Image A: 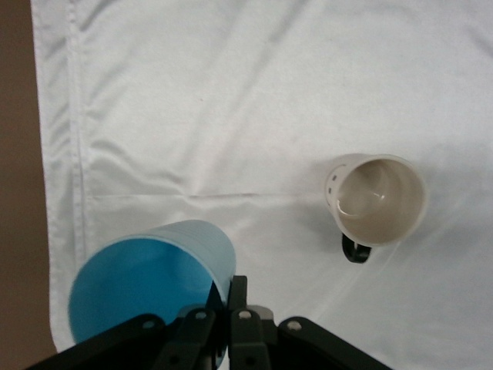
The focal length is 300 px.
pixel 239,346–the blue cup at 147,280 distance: 0.121 m
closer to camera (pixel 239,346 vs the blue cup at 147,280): pixel 239,346
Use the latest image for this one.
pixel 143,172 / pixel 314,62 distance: 0.254 m
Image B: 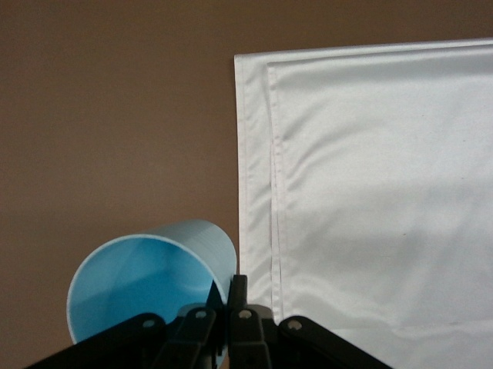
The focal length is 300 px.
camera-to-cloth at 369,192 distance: 0.386 m
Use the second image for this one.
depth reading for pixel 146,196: 0.409 m
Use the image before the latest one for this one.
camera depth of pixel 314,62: 0.357 m
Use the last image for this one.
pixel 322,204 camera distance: 0.390 m
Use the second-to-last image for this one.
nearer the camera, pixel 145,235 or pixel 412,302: pixel 145,235
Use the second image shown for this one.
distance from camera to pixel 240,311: 0.120 m
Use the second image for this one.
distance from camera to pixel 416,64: 0.377 m
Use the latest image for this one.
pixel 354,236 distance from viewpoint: 0.389 m
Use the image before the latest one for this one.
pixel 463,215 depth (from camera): 0.380 m
